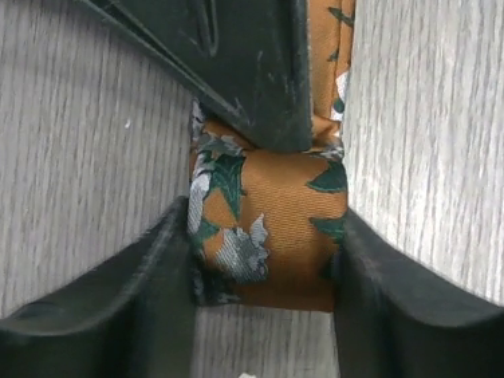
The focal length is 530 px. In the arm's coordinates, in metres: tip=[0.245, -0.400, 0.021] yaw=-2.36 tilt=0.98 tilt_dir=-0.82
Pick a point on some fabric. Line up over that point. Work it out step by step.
Fabric: pixel (267, 211)
Spot straight below the gripper: (264, 214)
Error right in the image ≈ 0.000 m
Error up in the image ≈ 0.001 m
Image right, in the arm's axes = (cos(yaw), sin(yaw)) = (cos(-2.36), sin(-2.36)) = (-0.710, -0.704)
Image up, in the arm's axes = (-sin(yaw), cos(yaw)) = (0.704, -0.710)
Move = error right × image right + error up × image up = 0.000 × (-0.710, -0.704) + 0.001 × (0.704, -0.710) = (0.001, -0.001) m
Target = tip + move = (0.245, -0.400) + (0.001, -0.001) = (0.246, -0.401) m
Distance to move = √(0.001² + (-0.001)²) = 0.001 m
Already lined up (within 0.02 m)? 0.001 < 0.02, so yes
